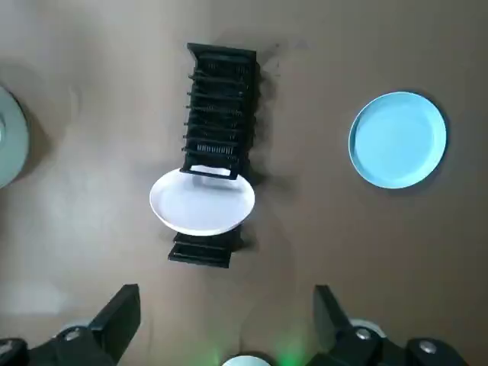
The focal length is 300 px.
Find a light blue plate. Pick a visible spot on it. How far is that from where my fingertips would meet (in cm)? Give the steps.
Where the fingertips would meet: at (228, 287), depth ~ 15.6 cm
Light blue plate: at (397, 135), depth ~ 58.0 cm
Forward = object depth - fingertip depth = 58.0 - 15.6 = 42.4 cm
Right of the fingertips ~ 31.0 cm
Down from the fingertips ~ -15.1 cm
Straight-line distance = sqrt(forward**2 + right**2 + down**2) = sqrt(42.4**2 + 31.0**2 + (-15.1)**2) = 54.7 cm
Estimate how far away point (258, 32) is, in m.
0.565
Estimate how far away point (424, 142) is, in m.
0.579
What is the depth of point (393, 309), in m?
0.650
